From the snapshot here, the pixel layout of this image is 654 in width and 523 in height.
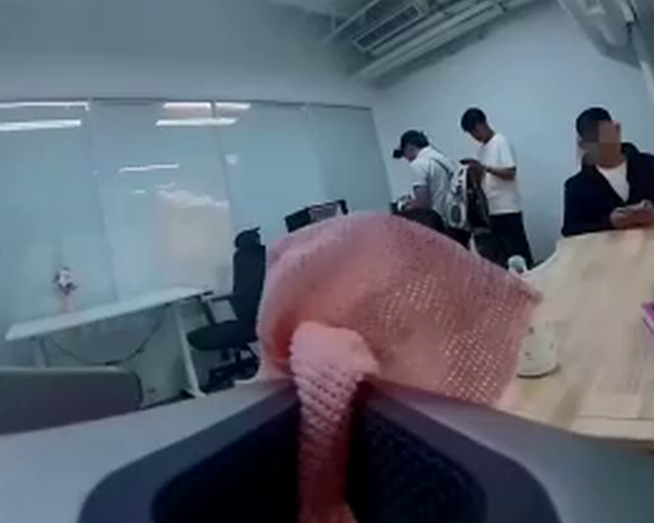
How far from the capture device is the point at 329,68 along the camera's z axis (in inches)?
158.86

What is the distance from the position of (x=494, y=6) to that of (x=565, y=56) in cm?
82.3

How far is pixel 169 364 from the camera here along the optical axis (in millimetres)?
2745

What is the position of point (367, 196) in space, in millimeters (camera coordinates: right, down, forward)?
(468, -750, 4306)

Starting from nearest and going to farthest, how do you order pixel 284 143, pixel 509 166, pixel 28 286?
pixel 28 286 → pixel 509 166 → pixel 284 143

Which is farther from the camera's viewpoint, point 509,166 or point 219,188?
point 219,188

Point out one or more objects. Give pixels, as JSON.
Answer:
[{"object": "pink cloth", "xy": [382, 304]}]

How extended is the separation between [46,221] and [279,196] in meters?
2.00

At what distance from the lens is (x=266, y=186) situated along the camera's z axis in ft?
11.37

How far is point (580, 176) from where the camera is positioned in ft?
5.09

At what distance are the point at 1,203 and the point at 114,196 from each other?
0.81 m

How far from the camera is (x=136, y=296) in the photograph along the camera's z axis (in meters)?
2.69

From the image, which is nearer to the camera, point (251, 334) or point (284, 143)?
point (251, 334)

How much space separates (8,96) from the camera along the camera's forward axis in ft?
6.73

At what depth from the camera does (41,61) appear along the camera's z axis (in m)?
2.17

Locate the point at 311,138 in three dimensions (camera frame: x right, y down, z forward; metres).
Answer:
(-0.163, -1.300, 3.851)

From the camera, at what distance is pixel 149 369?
264.7cm

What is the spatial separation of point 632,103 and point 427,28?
6.880 ft
